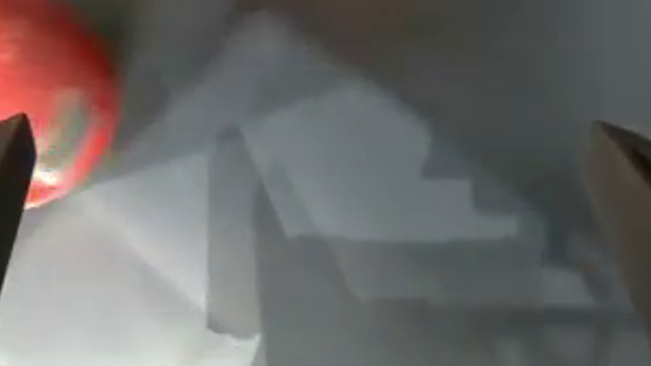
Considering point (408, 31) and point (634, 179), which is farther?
point (408, 31)

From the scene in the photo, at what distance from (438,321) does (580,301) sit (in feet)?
0.14

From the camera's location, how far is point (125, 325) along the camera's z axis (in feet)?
0.71

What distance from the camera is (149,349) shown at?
214 mm

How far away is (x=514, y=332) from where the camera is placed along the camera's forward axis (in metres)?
0.21

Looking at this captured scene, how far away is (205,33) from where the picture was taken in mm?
237

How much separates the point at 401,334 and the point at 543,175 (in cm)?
6.6

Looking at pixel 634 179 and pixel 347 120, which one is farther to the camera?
pixel 347 120

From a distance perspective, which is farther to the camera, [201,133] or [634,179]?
[201,133]

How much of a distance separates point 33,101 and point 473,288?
0.442 feet

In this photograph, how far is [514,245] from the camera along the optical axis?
22.0 centimetres

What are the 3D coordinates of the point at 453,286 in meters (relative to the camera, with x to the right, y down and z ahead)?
(0.038, 0.031, 0.217)

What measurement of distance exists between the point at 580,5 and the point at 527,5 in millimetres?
17

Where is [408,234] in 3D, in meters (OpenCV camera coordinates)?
(0.025, 0.016, 0.221)

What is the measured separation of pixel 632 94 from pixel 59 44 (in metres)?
0.17

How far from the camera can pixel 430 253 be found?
219mm

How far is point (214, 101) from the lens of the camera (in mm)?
232

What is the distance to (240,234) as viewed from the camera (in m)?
0.22

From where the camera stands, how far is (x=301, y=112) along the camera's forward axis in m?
0.23

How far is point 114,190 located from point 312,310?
74mm

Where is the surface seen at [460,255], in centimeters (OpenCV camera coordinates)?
(4.0, 2.2, 21.9)
